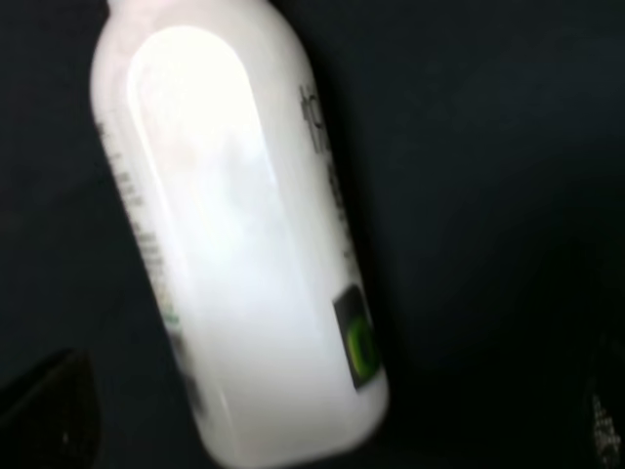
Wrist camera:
the surface at [304, 362] camera depth (centimetres): 14.0
the surface at [464, 277] depth (from camera) (centimetres): 18.3
the surface at [454, 348] camera range (centimetres): 18.6
Euclidean distance the surface at [18, 126] to the surface at [61, 172] (centimetres): 1.7
